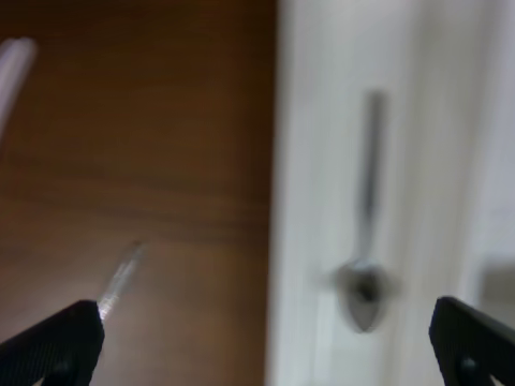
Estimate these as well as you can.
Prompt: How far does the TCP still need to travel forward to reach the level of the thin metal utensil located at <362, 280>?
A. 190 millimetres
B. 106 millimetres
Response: B

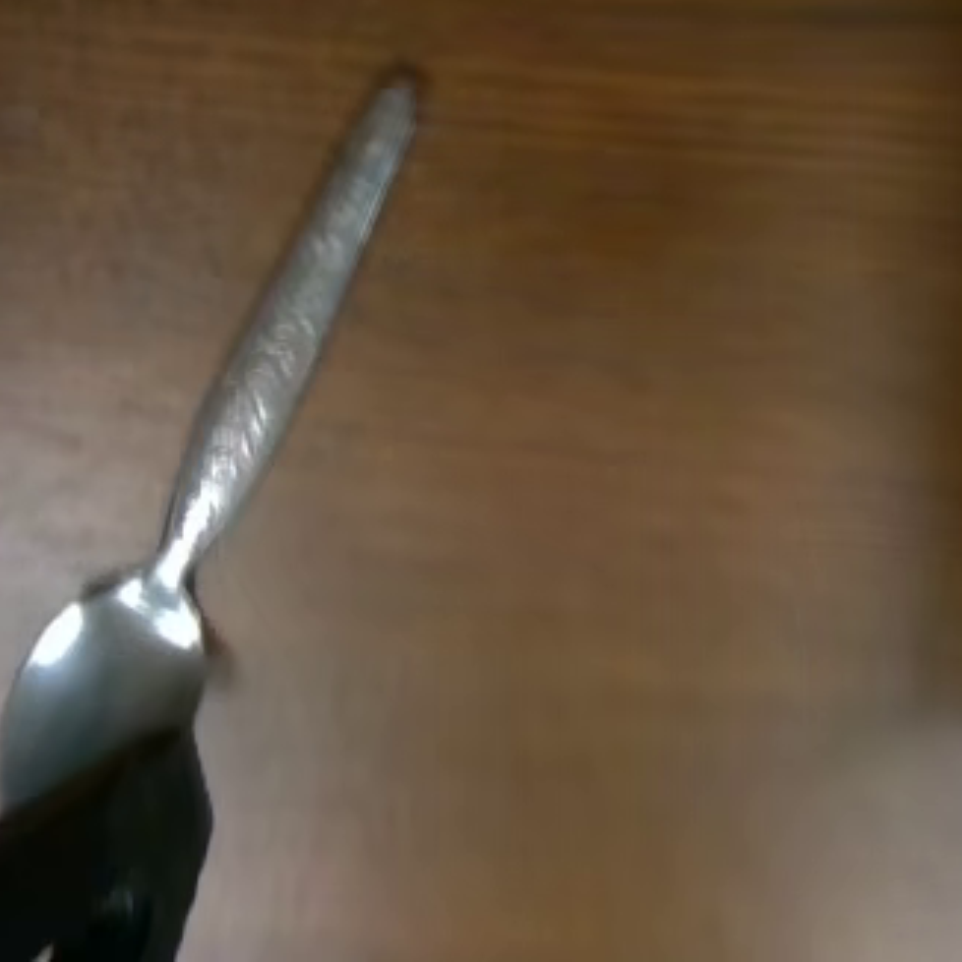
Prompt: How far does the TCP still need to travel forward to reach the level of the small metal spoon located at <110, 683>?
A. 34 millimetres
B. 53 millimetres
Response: B

